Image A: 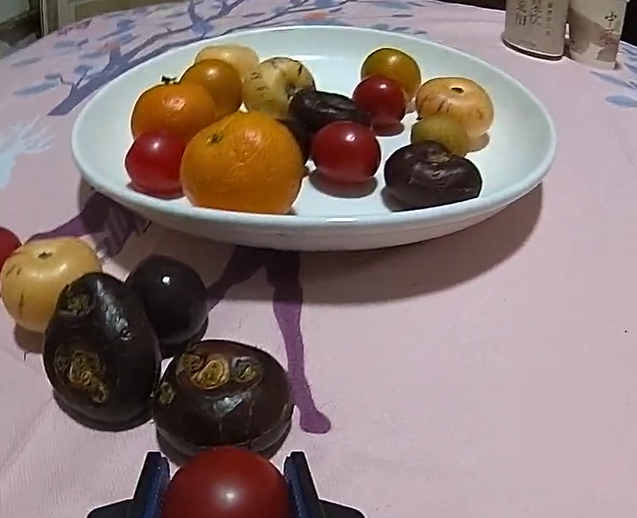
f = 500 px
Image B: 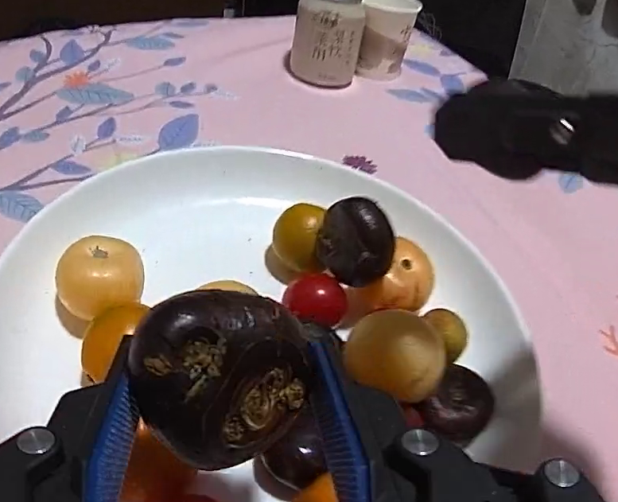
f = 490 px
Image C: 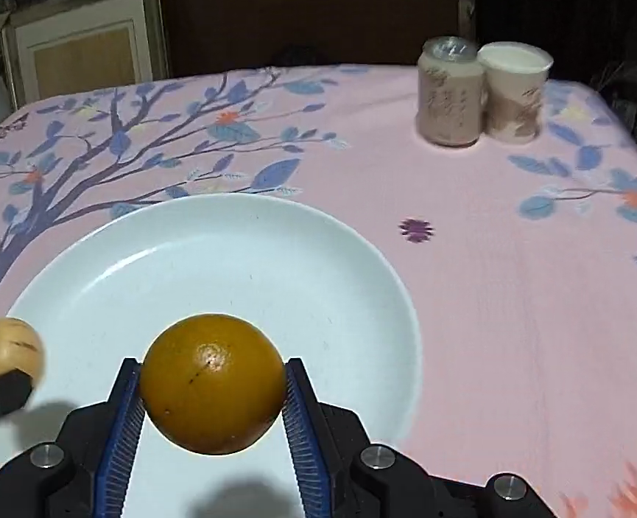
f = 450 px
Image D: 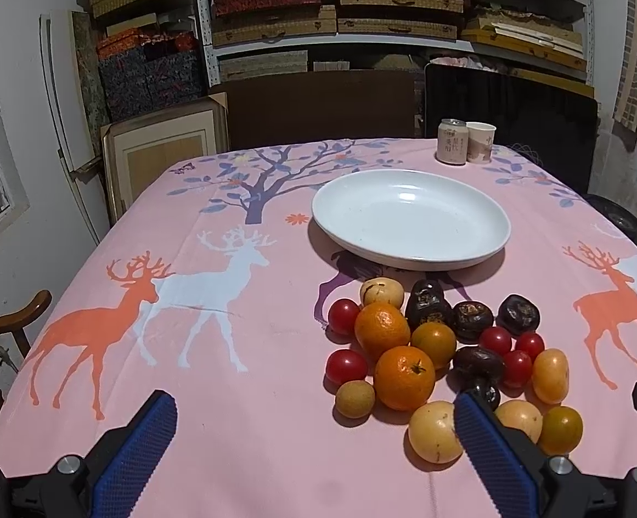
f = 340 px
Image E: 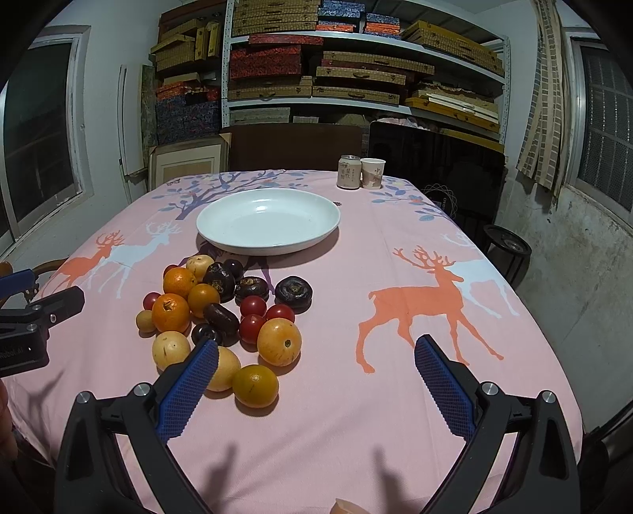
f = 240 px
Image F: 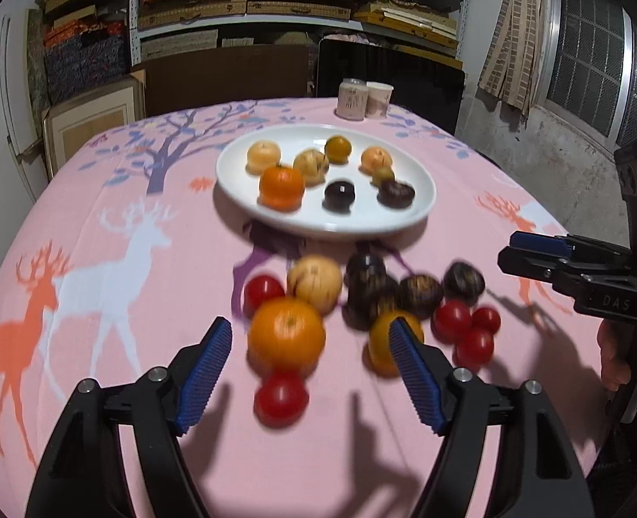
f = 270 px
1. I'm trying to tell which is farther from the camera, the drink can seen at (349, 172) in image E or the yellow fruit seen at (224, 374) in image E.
the drink can
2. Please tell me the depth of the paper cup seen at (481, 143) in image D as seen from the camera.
638 mm
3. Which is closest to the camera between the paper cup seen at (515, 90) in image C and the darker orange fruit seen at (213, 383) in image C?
the darker orange fruit
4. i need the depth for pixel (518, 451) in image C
217 mm
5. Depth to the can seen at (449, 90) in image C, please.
383 mm
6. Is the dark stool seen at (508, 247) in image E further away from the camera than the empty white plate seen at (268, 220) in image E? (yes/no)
yes
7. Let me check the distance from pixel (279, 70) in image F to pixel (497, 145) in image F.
1367 mm
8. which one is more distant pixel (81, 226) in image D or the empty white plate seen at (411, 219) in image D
pixel (81, 226) in image D
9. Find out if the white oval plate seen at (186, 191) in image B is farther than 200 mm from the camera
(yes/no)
yes
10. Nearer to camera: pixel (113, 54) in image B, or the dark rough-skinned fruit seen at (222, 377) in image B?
the dark rough-skinned fruit seen at (222, 377) in image B
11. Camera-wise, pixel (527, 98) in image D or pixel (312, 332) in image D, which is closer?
pixel (312, 332) in image D
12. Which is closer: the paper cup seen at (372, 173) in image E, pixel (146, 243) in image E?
pixel (146, 243) in image E
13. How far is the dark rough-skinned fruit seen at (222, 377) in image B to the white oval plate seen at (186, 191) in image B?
197 mm
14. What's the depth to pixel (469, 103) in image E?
1102 mm
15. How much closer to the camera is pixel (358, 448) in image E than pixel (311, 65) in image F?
974 mm
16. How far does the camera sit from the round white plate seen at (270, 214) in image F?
212 mm
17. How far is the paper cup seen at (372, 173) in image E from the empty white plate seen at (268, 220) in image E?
356 mm
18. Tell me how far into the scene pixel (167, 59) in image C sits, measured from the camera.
1211 mm
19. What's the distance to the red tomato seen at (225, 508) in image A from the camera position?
95 mm
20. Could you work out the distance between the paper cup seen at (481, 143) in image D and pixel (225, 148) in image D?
1111 mm
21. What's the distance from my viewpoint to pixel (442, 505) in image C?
71 mm
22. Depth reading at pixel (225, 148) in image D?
1417 mm
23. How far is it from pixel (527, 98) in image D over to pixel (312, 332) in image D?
1582 mm
